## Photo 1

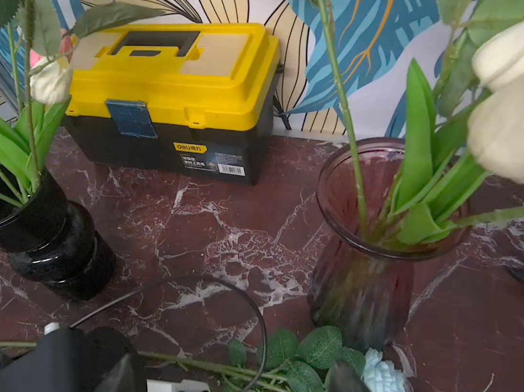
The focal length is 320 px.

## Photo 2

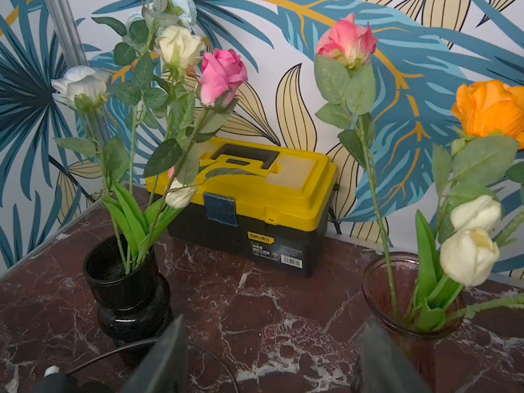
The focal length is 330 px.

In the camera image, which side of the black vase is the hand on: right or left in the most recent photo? right
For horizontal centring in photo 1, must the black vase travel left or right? right
